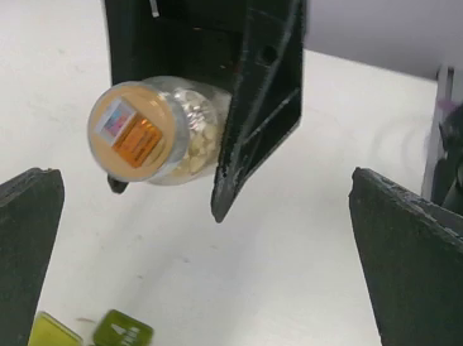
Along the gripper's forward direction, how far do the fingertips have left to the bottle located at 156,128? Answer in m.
Around 0.038 m forward.
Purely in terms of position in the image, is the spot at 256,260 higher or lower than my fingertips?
The spot at 256,260 is lower in the image.
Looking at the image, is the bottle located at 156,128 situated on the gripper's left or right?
Left!
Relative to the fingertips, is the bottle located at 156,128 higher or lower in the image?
In the image, the bottle located at 156,128 appears higher than the fingertips.
